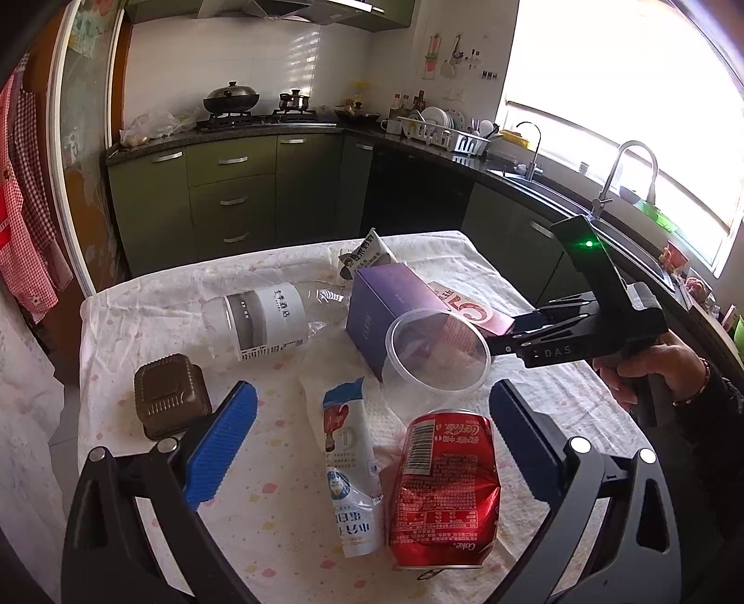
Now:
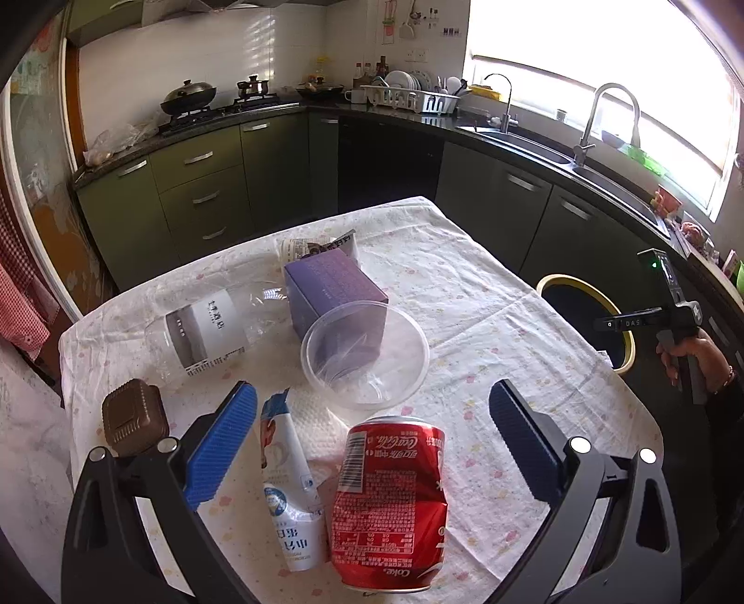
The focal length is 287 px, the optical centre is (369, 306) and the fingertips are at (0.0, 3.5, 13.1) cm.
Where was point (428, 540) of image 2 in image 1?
[487, 517]
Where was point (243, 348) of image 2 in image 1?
[301, 340]
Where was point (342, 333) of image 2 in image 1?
[410, 335]
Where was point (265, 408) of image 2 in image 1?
[330, 397]
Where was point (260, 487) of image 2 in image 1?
[318, 472]
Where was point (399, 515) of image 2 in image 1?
[462, 496]
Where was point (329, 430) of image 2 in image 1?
[388, 422]
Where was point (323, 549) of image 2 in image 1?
[382, 534]
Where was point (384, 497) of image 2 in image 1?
[448, 479]
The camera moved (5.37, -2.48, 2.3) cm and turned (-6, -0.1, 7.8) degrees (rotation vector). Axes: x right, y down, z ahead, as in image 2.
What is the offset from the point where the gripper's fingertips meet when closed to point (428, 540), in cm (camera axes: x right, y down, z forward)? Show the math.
In image 1: (487, 517)
Lens distortion: too large to triangulate
Estimated depth ≈ 11.1 cm
Right of the camera ≈ 3.1 cm
Down from the camera ≈ 12.3 cm
Offset = (right, down, depth) - fingertips = (3.1, 12.3, 11.1) - (0.0, 3.5, 13.1) = (3.1, 8.8, -2.0) cm
Would the fingertips close on that exact spot? no
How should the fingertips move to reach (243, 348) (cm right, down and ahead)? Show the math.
In image 1: (301, 340)
Lens distortion: too large to triangulate
Estimated depth ≈ 23.6 cm
Right of the camera ≈ -11.2 cm
Down from the camera ≈ 3.7 cm
Offset = (right, down, depth) - fingertips = (-11.2, 3.7, 23.6) - (0.0, 3.5, 13.1) = (-11.2, 0.2, 10.5) cm
Would the fingertips close on that exact spot? no
